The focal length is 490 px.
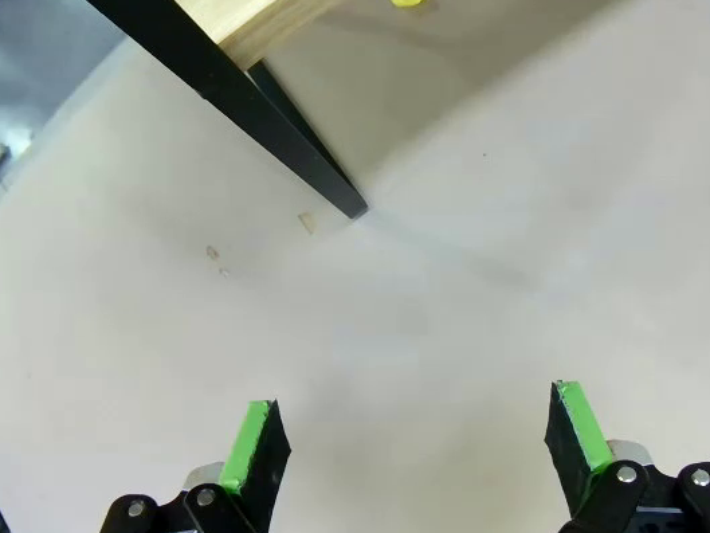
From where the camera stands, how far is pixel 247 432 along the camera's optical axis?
0.12 m

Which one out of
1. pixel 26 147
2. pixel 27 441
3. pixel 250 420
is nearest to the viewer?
pixel 250 420

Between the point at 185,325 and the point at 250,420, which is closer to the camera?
the point at 250,420

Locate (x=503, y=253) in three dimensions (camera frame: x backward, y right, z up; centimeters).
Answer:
(-23.7, 7.5, 0.7)

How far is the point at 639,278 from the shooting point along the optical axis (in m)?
0.22

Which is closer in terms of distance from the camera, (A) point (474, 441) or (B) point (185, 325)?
(A) point (474, 441)

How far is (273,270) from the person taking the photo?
0.27 metres

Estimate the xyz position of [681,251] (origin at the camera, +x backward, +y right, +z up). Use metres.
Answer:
(-0.214, 0.169, 0.007)

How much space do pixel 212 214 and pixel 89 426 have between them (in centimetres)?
17.1

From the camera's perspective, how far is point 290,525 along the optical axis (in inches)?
9.77

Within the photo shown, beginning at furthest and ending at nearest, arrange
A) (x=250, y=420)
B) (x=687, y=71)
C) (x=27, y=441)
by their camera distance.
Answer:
(x=27, y=441) → (x=687, y=71) → (x=250, y=420)

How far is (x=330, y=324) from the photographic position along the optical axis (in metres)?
0.25

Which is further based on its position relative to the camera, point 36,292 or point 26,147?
point 26,147

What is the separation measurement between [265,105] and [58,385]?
0.28 metres

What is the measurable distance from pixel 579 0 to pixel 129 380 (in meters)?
0.36

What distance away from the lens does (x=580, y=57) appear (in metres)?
0.24

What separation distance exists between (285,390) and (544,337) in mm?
138

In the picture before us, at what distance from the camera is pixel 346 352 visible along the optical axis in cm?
25.1

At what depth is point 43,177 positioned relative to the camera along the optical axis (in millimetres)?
322

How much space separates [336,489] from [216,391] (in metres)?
0.09

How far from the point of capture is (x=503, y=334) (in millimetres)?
233

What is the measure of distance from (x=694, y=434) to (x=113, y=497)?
357 mm

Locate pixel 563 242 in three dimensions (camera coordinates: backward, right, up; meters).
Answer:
(-0.230, 0.105, 0.012)
